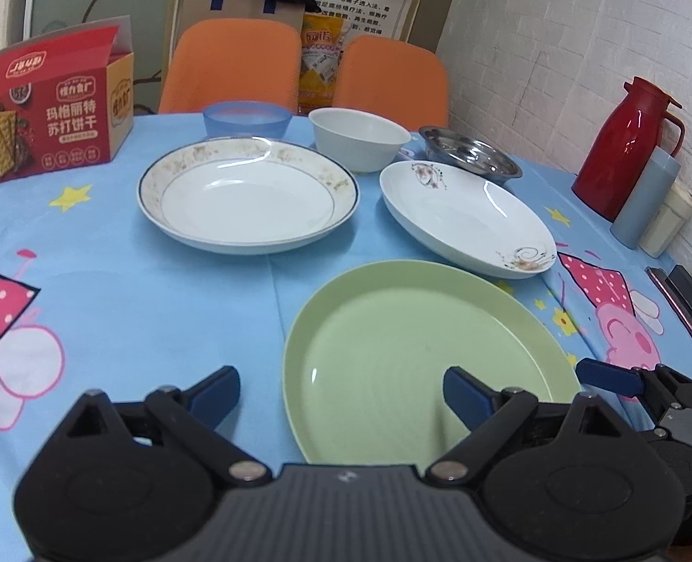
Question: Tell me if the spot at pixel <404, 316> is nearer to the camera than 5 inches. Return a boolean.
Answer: false

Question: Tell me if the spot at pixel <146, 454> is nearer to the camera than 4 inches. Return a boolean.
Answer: true

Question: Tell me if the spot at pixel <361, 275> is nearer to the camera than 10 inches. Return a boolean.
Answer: true

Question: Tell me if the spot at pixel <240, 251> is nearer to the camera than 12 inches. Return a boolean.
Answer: true

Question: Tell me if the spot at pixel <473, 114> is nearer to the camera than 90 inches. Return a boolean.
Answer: true

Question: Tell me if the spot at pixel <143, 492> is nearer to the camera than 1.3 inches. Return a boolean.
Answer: false

